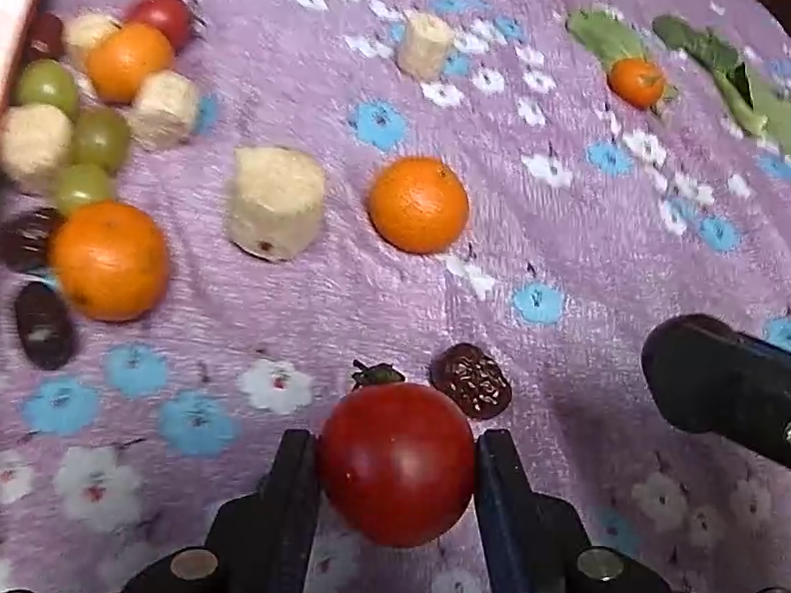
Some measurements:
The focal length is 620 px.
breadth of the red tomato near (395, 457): 2.9 cm
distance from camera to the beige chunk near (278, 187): 19.2 cm
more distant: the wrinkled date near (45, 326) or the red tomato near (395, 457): The wrinkled date
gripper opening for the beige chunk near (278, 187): 3.1 cm
